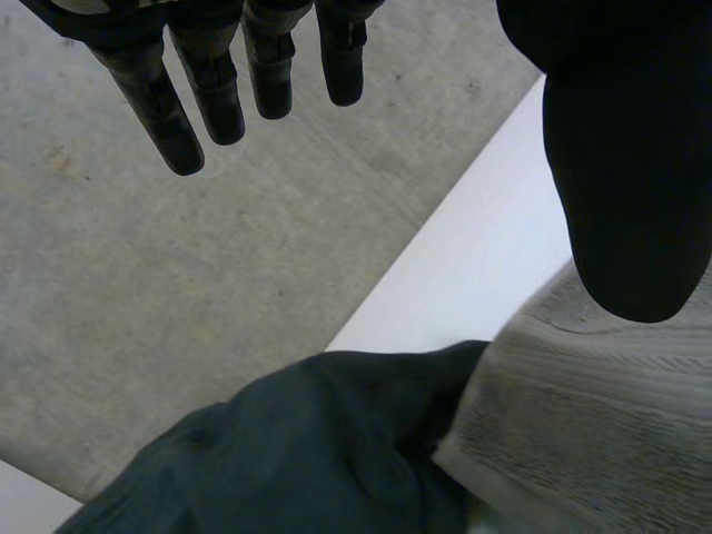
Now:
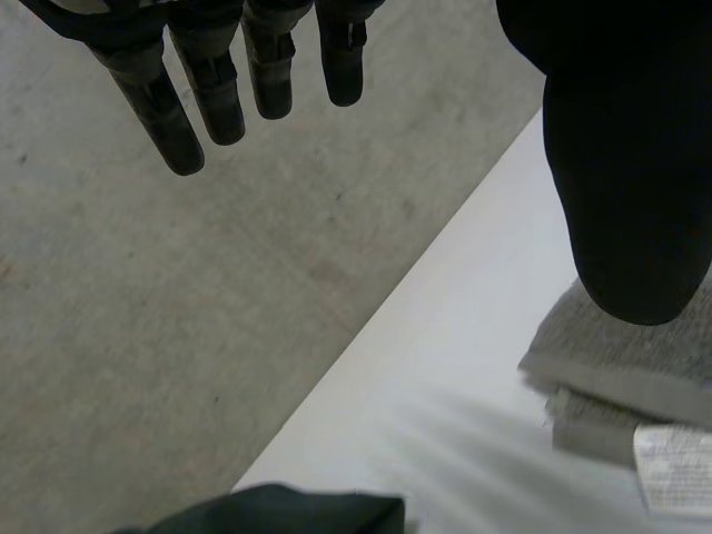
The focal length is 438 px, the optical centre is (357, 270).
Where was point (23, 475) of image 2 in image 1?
[107, 361]
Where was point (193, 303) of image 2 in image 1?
[251, 194]
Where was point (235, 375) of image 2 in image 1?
[298, 269]
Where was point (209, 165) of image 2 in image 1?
hidden
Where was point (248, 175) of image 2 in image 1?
[301, 54]
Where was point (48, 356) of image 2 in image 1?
[115, 249]
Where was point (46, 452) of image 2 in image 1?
[124, 341]
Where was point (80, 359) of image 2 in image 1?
[146, 252]
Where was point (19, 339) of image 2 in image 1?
[86, 232]
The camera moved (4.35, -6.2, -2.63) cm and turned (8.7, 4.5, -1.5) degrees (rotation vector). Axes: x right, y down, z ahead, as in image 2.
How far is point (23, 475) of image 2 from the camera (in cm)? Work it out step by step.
Match in image 1: (107, 361)
Lens distortion: small
Corrected for the turn = (107, 361) rotated by (-8.7, -4.5, 1.5) degrees = (43, 432)
Shift in y = 432 − 475 = -43 px
Pixels from centre = 432 − 270 = 162 px
Depth = (focal length × move down − pixels from centre × move ahead) ÷ shift = (438 × (-6.2) − 162 × (-2.63)) ÷ (-43) = (-2715.6 − (-426.06)) ÷ (-43) = -2289.54 ÷ (-43) = 53.2 cm
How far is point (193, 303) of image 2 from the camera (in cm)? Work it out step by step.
Match in image 1: (251, 194)
Lens distortion: small
Corrected for the turn = (251, 194) rotated by (-8.7, -4.5, 1.5) degrees = (217, 257)
Shift in y = 257 − 303 = -46 px
Pixels from centre = 257 − 270 = -13 px
Depth = (focal length × move down − pixels from centre × move ahead) ÷ shift = (438 × (-6.2) − (-13) × (-2.63)) ÷ (-46) = (-2715.6 − 34.19) ÷ (-46) = -2749.79 ÷ (-46) = 59.8 cm
